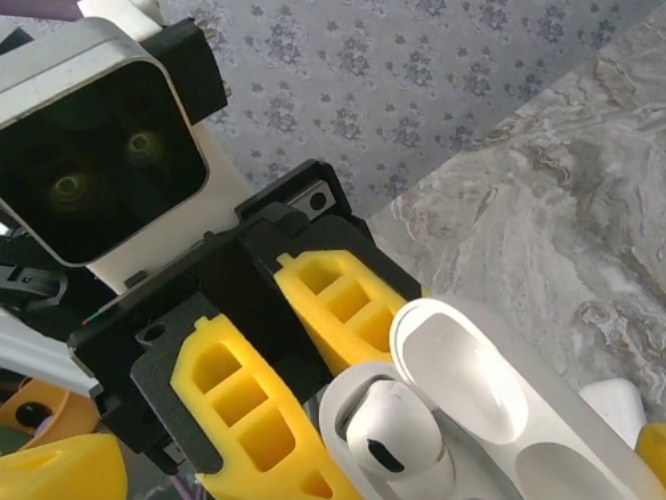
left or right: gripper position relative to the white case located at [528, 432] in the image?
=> left
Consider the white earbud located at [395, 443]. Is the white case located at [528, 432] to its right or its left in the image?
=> right
